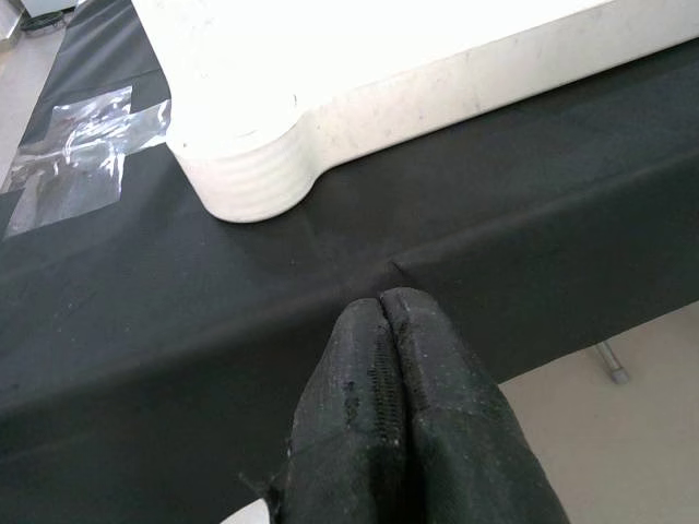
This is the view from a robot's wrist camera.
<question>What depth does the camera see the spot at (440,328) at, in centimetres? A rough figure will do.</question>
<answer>7 centimetres.</answer>
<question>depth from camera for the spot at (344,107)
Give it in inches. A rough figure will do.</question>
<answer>Maybe 8 inches.</answer>
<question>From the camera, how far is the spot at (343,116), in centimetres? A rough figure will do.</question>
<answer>About 20 centimetres from the camera.</answer>
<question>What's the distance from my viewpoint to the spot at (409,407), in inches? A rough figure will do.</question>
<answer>Approximately 2 inches.</answer>
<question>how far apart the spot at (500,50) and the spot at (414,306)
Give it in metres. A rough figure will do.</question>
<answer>The distance is about 0.17 metres.</answer>
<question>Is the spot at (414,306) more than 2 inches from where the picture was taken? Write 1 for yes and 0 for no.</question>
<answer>1</answer>
